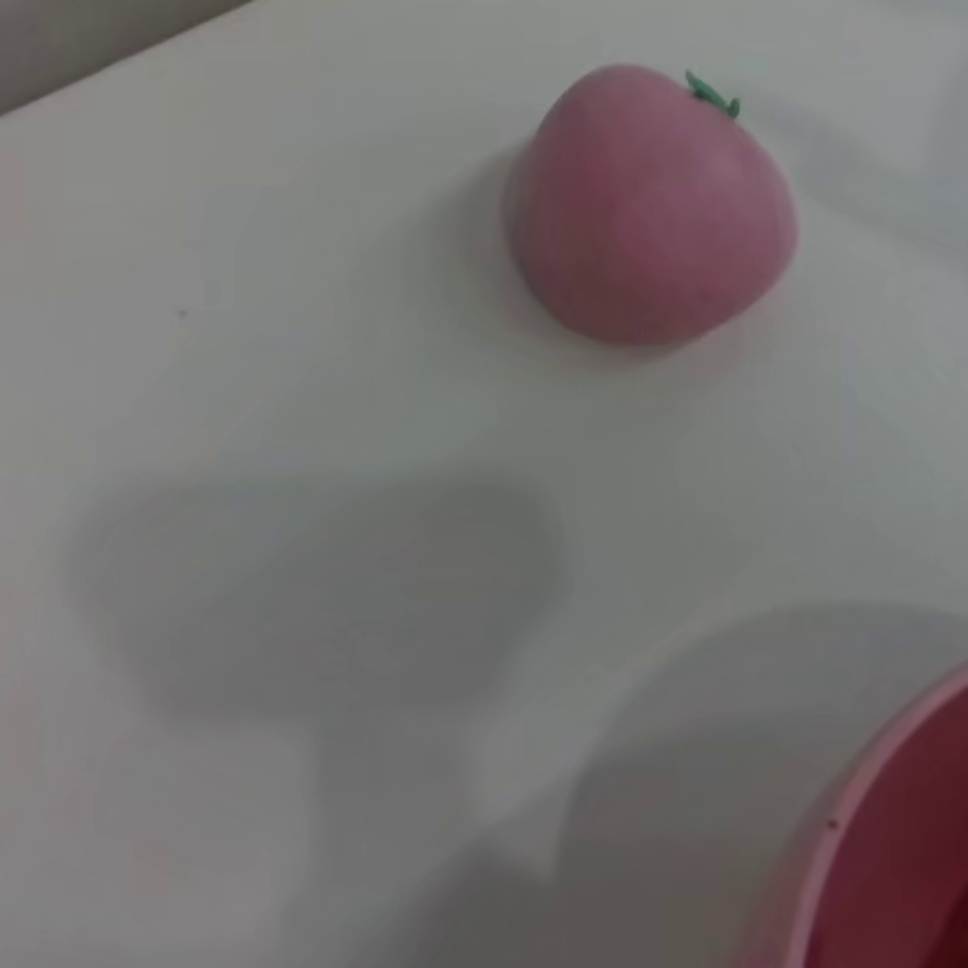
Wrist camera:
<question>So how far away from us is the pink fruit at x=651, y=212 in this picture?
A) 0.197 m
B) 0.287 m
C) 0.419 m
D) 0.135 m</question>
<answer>B) 0.287 m</answer>
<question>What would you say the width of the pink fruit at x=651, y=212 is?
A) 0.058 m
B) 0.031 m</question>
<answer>A) 0.058 m</answer>
